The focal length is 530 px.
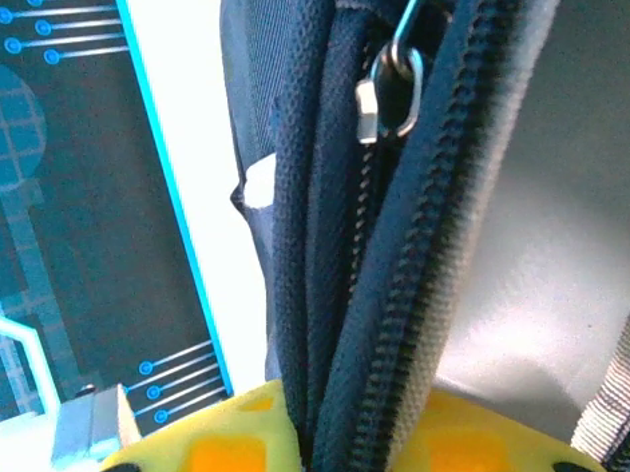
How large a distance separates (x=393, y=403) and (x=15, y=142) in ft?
2.359

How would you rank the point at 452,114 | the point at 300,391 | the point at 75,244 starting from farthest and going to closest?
the point at 75,244, the point at 300,391, the point at 452,114

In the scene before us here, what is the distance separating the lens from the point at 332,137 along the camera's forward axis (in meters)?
0.070

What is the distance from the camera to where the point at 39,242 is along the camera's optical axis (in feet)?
2.212

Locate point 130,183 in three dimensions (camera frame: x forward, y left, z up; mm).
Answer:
(725, 252, 72)

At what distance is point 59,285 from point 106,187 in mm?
139

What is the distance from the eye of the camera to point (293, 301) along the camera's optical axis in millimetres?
77

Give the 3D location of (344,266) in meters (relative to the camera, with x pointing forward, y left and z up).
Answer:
(0.074, -0.004, -0.004)

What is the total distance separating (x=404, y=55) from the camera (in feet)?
0.207

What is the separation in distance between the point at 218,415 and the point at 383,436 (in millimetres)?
26

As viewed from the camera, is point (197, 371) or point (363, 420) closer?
point (363, 420)

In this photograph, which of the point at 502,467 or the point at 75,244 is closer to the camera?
the point at 502,467

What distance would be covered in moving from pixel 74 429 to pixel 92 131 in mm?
589

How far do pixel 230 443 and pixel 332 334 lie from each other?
20mm

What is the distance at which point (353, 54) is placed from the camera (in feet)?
0.215

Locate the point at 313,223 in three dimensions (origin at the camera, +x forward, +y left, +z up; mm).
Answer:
(74, 0, 2)

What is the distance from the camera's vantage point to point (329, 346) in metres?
0.076

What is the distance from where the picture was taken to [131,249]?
729mm

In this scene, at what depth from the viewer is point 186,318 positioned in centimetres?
76.9

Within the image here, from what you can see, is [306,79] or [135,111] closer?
[306,79]

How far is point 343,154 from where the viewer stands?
0.070 metres

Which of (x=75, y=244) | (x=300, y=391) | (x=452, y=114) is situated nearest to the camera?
(x=452, y=114)

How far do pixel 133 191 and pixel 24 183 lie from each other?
0.427ft
